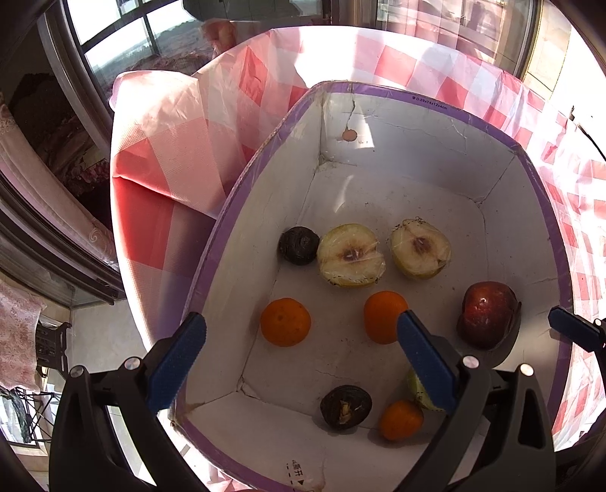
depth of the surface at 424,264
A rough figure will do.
Roughly 19 cm
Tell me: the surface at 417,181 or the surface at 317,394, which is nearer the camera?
The surface at 317,394
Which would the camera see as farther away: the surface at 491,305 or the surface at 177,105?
The surface at 491,305
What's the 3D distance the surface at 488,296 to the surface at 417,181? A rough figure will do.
Roughly 18 cm
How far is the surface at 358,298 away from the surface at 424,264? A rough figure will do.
Roughly 7 cm
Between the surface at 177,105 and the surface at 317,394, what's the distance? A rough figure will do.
Roughly 24 cm
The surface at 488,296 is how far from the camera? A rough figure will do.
Roughly 15 cm
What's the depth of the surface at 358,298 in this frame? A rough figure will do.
Roughly 22 cm
